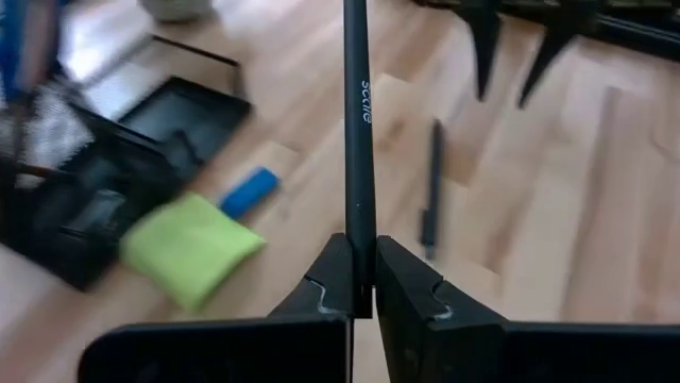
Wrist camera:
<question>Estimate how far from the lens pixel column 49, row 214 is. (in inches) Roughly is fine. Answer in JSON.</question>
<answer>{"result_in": 10}</answer>
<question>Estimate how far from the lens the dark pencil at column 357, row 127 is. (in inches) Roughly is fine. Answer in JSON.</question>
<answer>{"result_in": 4}</answer>
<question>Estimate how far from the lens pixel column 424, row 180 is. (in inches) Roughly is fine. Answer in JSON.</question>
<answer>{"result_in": 11}</answer>
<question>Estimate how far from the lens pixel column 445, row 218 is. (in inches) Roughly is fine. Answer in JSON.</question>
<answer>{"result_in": 11}</answer>
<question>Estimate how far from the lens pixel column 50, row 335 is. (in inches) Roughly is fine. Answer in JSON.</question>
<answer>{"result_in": 8}</answer>
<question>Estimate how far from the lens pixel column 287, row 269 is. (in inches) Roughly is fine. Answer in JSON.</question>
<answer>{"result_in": 10}</answer>
